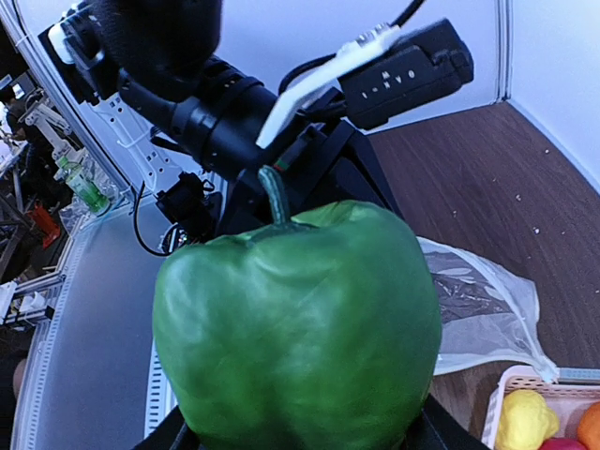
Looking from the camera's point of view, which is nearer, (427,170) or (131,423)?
(131,423)

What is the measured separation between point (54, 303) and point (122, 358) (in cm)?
36.2

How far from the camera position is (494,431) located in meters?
0.209

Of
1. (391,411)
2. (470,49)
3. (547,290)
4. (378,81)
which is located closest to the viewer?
(391,411)

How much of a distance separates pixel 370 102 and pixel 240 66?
0.564 metres

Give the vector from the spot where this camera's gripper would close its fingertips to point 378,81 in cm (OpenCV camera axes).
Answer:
(2.5, -10.5, 1.2)

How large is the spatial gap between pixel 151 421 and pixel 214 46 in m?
0.501

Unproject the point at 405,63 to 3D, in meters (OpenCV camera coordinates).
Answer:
(0.034, -0.054, 0.095)

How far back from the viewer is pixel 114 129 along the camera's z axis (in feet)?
1.308

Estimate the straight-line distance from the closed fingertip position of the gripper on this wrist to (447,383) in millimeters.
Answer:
318

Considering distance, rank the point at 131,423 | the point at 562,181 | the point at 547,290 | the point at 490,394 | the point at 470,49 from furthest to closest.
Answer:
the point at 470,49 > the point at 562,181 > the point at 131,423 > the point at 547,290 > the point at 490,394

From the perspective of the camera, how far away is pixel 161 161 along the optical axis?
47.5 cm

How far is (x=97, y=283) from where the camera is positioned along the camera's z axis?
0.627 meters

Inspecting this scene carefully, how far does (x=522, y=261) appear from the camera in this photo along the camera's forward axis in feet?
1.263

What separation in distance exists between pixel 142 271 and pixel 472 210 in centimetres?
64.1

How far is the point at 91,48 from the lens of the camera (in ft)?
0.491

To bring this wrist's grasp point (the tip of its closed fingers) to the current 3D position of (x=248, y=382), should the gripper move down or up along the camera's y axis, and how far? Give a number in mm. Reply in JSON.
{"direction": "up", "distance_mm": 24}

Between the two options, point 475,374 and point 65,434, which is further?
point 65,434

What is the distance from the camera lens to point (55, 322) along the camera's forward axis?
58.7cm

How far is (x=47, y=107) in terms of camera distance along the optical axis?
101.3cm

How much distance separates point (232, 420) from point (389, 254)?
0.047 metres

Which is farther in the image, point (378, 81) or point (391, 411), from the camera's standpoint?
point (378, 81)

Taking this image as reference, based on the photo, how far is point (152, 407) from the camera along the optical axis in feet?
1.310

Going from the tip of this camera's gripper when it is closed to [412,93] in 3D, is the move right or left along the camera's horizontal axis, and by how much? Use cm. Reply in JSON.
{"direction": "right", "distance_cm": 3.6}

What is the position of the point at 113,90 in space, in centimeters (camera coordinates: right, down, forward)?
(-12.5, -8.7, 17.0)

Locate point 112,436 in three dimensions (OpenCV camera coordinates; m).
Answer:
(-0.315, 0.350, 0.374)

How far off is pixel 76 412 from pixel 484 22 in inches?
46.60
